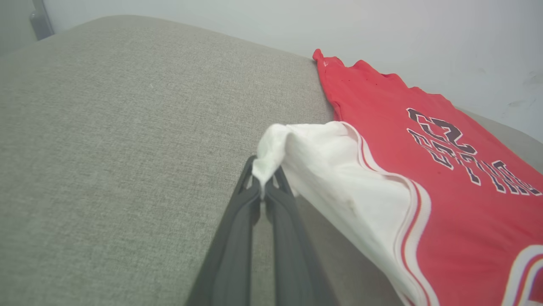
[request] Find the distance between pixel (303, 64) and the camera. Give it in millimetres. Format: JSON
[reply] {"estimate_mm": 363}
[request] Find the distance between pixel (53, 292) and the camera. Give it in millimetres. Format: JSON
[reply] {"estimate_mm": 100}
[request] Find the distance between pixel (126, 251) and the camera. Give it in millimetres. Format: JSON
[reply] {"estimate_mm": 119}
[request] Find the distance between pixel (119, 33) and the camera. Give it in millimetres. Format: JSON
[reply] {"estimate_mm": 297}
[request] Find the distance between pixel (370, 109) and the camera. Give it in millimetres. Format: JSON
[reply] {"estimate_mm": 277}
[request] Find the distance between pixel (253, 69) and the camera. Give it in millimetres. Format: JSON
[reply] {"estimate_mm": 292}
